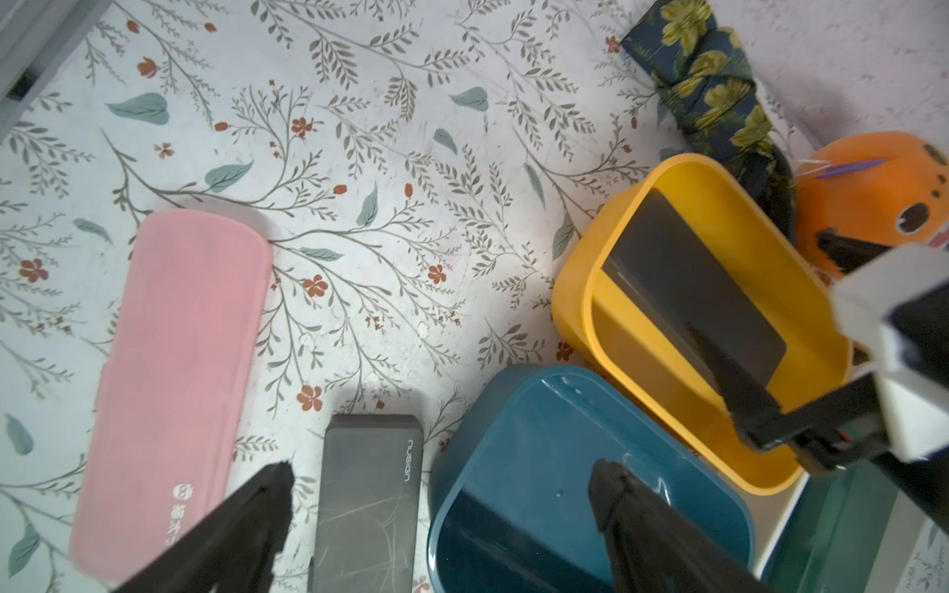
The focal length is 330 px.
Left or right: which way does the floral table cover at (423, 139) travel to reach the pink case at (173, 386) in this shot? Left
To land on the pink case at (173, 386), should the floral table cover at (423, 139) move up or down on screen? Down
